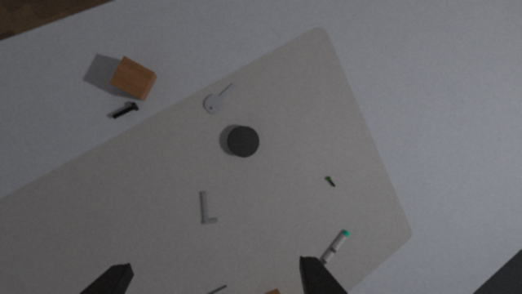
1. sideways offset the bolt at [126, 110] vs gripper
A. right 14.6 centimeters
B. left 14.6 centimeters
B.
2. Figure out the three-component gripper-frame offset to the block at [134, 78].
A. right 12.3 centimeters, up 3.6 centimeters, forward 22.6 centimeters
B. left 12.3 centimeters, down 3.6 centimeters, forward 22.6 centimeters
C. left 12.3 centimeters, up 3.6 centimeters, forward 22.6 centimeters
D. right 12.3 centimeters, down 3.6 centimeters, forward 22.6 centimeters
C.
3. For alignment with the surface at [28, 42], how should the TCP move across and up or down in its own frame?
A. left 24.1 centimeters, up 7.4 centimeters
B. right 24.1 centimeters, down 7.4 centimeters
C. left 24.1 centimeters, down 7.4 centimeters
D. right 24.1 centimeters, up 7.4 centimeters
A.
